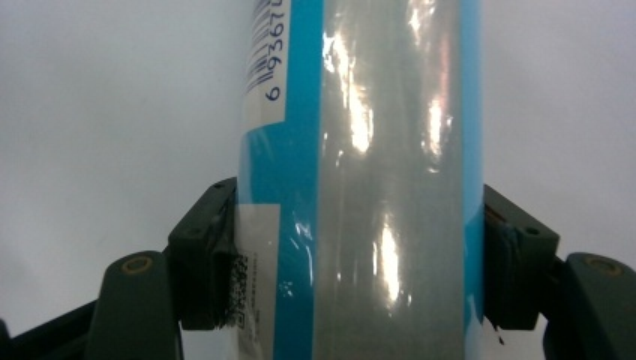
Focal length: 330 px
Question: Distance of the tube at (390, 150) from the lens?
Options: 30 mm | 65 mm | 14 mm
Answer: 65 mm

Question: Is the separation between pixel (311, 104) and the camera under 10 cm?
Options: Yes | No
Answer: Yes

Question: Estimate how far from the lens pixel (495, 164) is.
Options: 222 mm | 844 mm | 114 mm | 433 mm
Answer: 114 mm

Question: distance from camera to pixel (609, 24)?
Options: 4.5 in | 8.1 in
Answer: 4.5 in

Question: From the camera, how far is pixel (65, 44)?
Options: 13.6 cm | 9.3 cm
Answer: 13.6 cm

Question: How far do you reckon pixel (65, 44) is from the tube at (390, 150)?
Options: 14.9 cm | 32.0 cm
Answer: 14.9 cm

